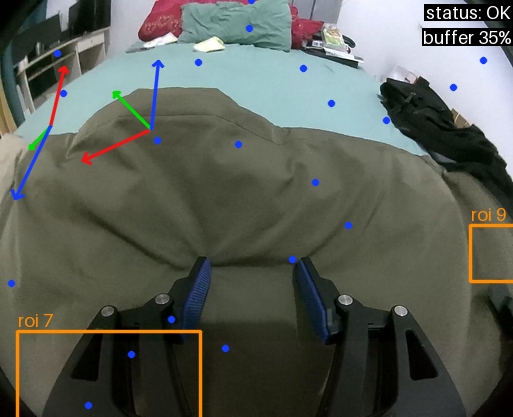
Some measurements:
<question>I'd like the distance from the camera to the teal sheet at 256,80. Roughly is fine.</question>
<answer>Roughly 36 cm.</answer>
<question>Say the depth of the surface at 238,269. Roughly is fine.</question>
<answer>Depth: 11 cm.</answer>
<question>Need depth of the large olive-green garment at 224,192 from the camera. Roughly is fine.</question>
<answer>About 12 cm from the camera.</answer>
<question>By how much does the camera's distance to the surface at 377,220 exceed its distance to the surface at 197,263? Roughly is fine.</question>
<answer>Close to 3 cm.</answer>
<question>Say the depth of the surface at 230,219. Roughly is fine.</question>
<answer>The surface at 230,219 sits about 12 cm away.</answer>
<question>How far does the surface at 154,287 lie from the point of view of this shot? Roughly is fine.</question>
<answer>I'd estimate 10 cm.</answer>
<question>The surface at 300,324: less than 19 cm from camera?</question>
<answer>yes</answer>
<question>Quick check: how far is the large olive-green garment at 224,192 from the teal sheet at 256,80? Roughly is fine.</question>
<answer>About 37 cm apart.</answer>
